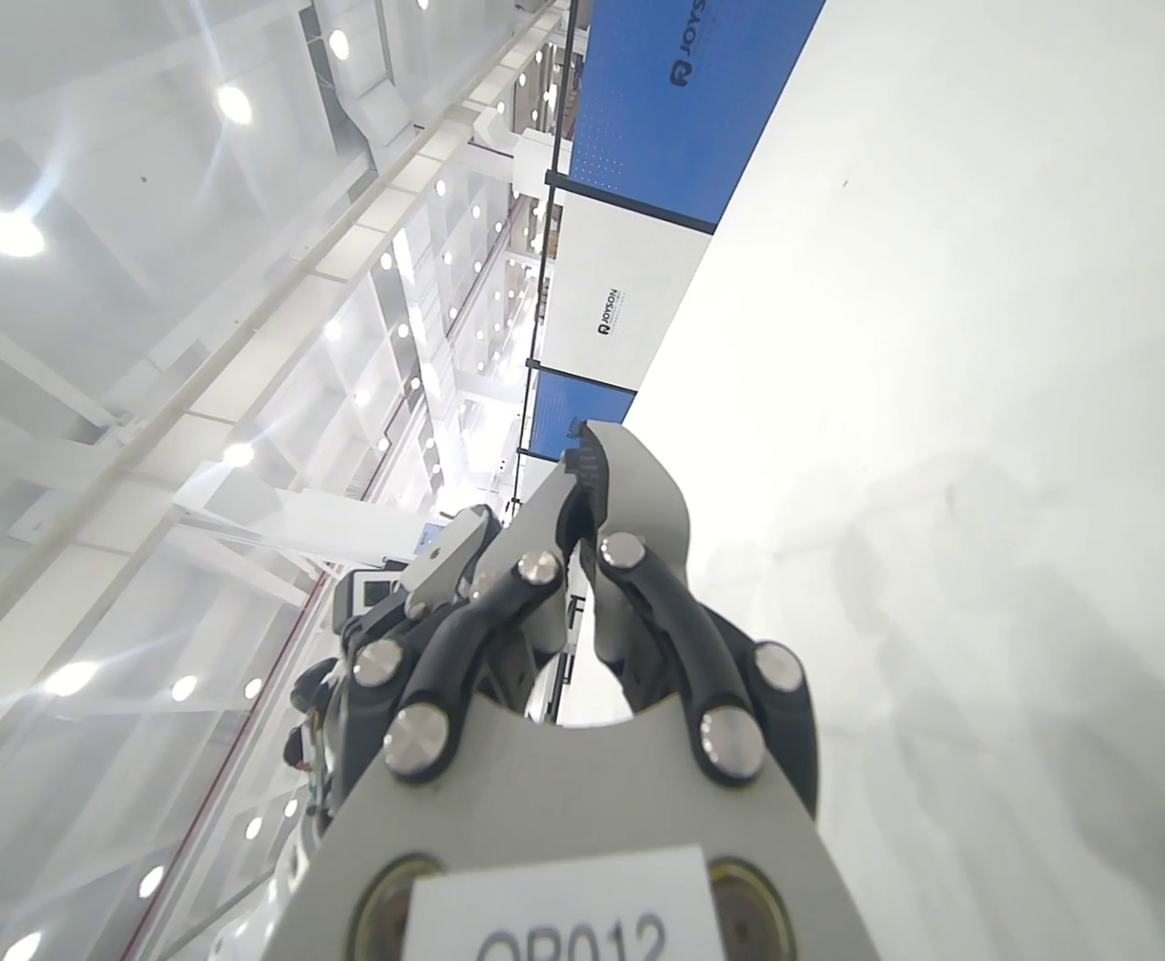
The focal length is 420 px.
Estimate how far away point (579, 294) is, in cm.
263.7
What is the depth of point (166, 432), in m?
3.925
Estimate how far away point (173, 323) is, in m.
3.850
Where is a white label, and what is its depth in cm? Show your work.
Position in the image: (621, 905)
Opposite edges: (410, 903), (712, 903)
Span in the image = 712 - 410 = 302 px
Real span: about 3.4 cm
Depth = focal length * real span / span in the image = 420 * 3.4 / 302 = 4.7 cm
